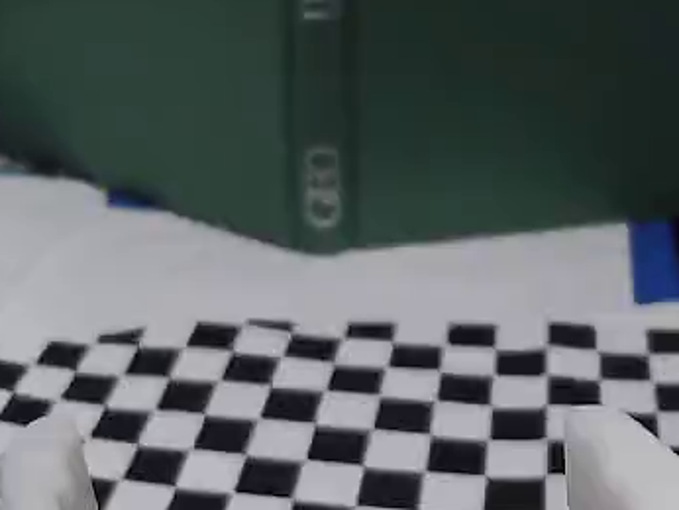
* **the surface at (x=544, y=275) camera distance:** 0.468 m
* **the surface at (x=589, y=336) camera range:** 0.422 m
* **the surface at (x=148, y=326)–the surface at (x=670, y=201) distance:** 0.260 m
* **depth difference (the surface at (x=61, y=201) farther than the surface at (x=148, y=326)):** 0.111 m
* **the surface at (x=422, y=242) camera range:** 0.496 m
